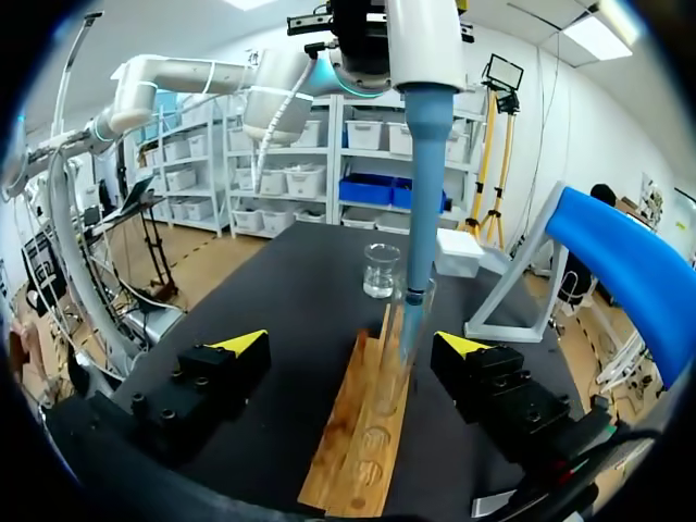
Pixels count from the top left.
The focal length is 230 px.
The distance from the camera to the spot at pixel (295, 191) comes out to 1.9 m.
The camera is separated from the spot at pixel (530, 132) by 1.6 m.
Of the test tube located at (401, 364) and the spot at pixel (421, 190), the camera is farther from the test tube located at (401, 364).
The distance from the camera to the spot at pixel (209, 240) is 2.3 m.
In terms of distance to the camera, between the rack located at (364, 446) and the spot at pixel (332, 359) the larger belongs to the spot at pixel (332, 359).
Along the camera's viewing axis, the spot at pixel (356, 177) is 2.2 m out.
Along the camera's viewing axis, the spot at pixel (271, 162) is 2.3 m out.
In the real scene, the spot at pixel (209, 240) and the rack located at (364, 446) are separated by 2.7 m, point to point.
